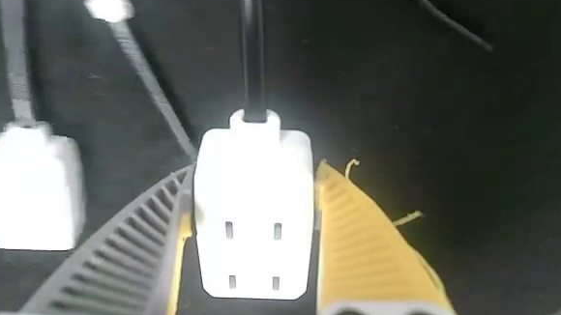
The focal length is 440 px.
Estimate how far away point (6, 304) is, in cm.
23.8
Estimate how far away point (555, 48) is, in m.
0.164
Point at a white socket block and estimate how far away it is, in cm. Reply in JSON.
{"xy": [30, 178], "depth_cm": 16.7}
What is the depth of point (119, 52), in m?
0.159
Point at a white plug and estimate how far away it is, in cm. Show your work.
Location: (253, 173)
Edges: (194, 205), (313, 205)
Size in the image = 313 - 194 = 119 px
True size ≈ 3.2 cm
Distance = focal length * true size / size in the image = 440 * 3.2 / 119 = 11.8 cm
